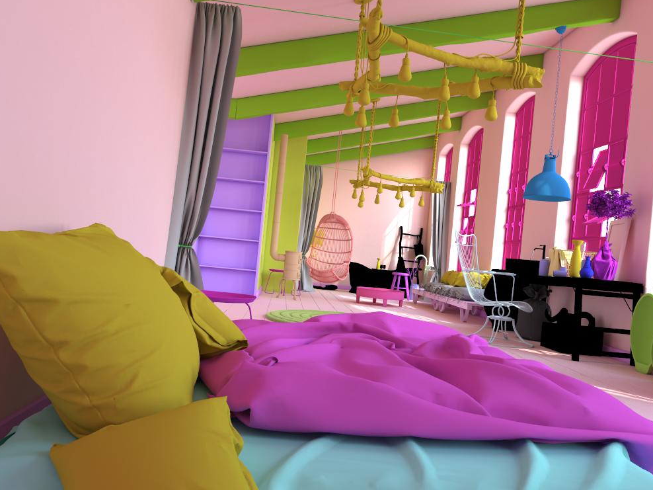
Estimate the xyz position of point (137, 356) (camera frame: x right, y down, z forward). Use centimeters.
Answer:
(-52, 31, 161)

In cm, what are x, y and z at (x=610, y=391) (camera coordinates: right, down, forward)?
(208, 107, 429)

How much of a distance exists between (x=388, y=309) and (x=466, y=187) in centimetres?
417

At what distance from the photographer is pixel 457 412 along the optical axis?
1.81 metres

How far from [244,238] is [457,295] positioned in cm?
355

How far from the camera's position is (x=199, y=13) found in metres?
4.86

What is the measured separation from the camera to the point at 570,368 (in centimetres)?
518

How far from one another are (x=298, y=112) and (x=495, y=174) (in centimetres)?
363

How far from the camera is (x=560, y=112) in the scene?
26.6ft

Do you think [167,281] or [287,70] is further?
[287,70]

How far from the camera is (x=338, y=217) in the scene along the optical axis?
437 inches

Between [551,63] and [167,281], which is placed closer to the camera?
[167,281]

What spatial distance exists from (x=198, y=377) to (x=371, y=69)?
3.30 metres

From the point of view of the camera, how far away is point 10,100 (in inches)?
73.5

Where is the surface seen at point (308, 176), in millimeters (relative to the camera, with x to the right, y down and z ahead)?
(-401, -1512, 12929)

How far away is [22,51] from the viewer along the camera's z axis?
6.28ft

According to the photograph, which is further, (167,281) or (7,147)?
(167,281)

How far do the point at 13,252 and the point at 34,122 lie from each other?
757mm

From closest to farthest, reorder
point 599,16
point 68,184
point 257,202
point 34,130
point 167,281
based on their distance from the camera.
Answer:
point 34,130, point 167,281, point 68,184, point 599,16, point 257,202

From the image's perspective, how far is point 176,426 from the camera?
137 cm

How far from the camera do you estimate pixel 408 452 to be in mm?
1693

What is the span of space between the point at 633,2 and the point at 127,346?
6.99m

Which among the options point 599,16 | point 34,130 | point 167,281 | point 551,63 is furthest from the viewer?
point 551,63
